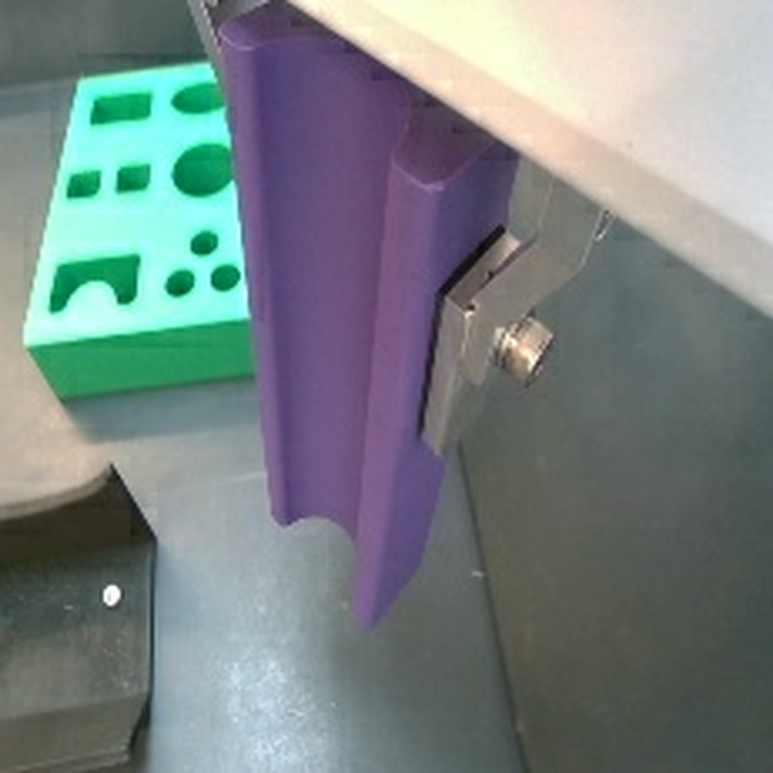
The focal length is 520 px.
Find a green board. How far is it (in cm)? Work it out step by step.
Location: (142, 262)
Edge pixels: (109, 77), (143, 386)
Apparent size = √((143 − 109)² + (386 − 77)²) = 311 px
Physical size ≈ 23.7 cm
Depth = focal length × physical size / apparent size = 520 × 23.7 / 311 = 39.6 cm
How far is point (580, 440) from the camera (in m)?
0.29
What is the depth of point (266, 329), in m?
0.15
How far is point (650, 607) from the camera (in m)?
0.24
